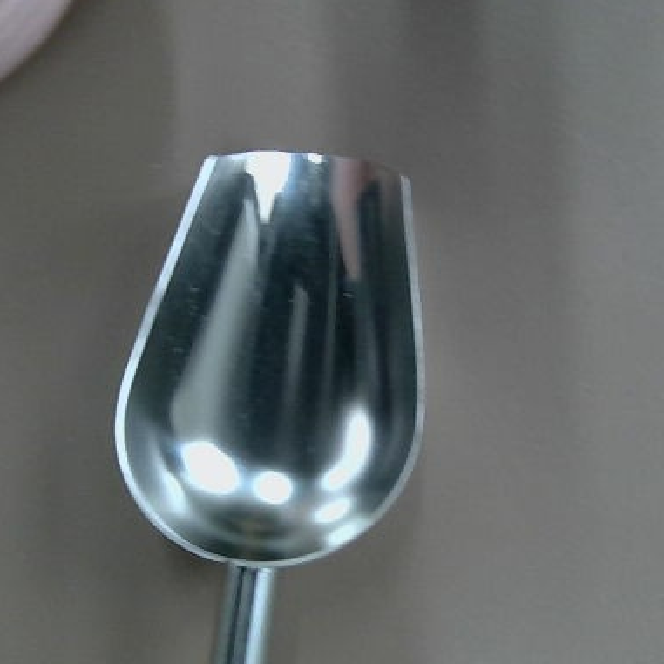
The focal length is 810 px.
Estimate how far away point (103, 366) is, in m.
0.30
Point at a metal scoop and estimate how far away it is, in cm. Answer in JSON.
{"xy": [271, 403], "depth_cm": 26.1}
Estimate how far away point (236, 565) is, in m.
0.29
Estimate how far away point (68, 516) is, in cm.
30.4
